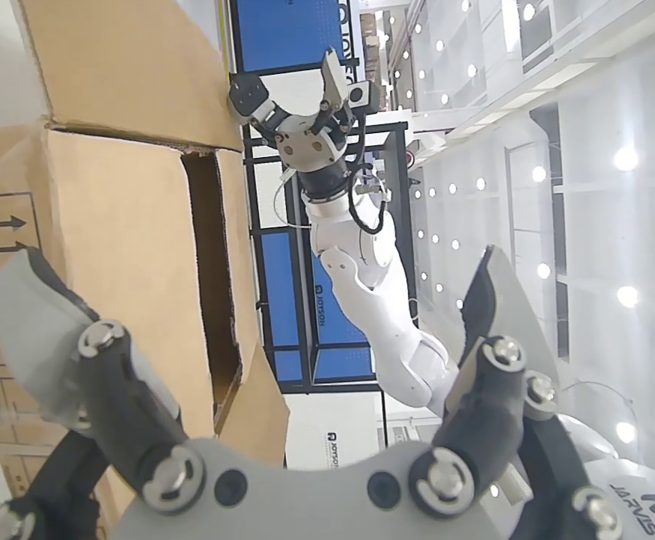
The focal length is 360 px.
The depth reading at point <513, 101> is 15.6 feet.
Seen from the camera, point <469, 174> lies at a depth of 19.4 feet.
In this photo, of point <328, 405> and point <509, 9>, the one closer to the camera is point <328, 405>.
